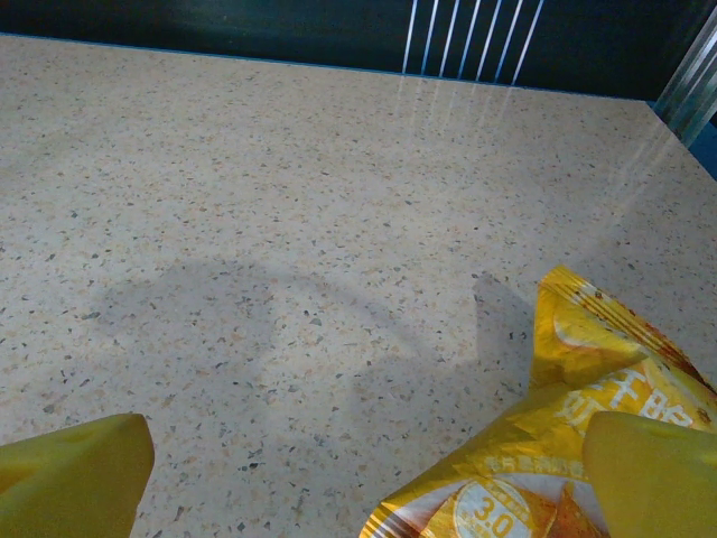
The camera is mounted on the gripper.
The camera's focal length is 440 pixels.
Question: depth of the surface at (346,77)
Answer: Estimated at 385 millimeters.

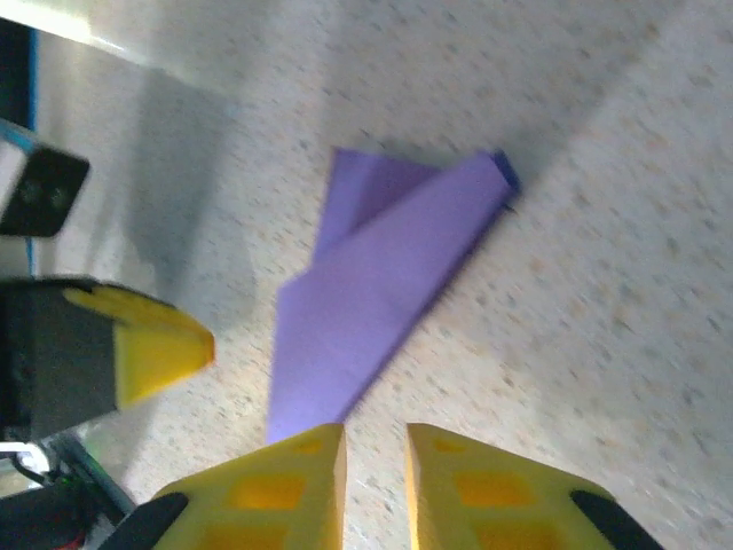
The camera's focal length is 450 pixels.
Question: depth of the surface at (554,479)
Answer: Estimated at 66 millimeters.

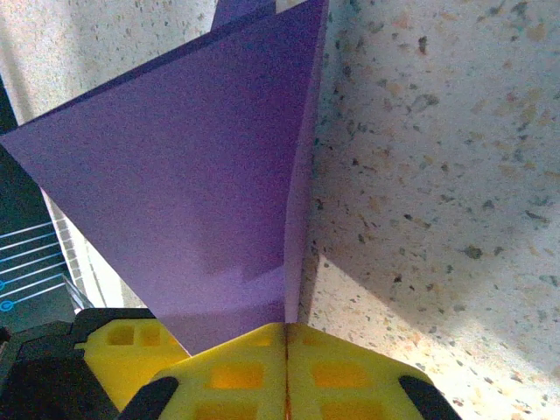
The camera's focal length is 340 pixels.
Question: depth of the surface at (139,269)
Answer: Estimated at 97 millimeters.

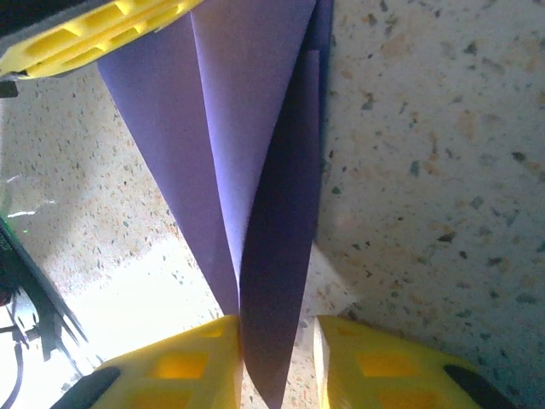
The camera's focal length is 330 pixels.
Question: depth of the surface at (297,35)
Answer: Estimated at 74 millimeters.

